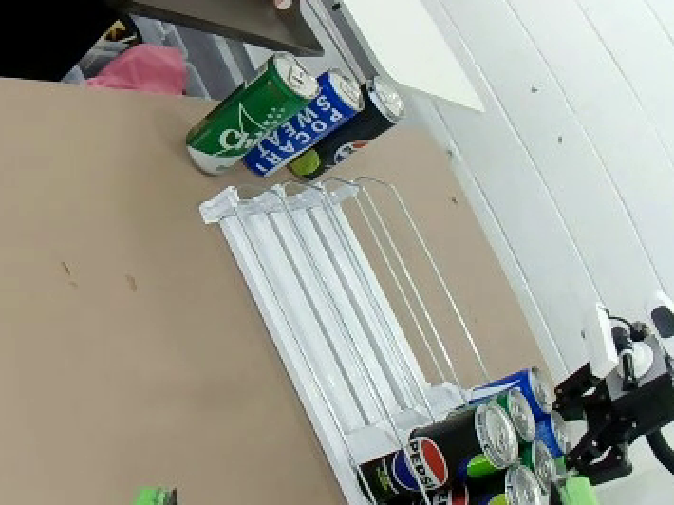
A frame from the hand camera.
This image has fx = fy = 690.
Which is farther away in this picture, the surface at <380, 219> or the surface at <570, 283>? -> surface at <570, 283>
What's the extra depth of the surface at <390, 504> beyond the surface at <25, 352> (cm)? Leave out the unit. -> 17.7
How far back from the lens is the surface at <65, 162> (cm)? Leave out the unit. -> 50.1
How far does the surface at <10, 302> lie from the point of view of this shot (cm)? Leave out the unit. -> 40.8
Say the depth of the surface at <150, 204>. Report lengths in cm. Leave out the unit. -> 56.0
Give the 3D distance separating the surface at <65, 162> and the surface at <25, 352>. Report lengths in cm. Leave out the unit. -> 16.7
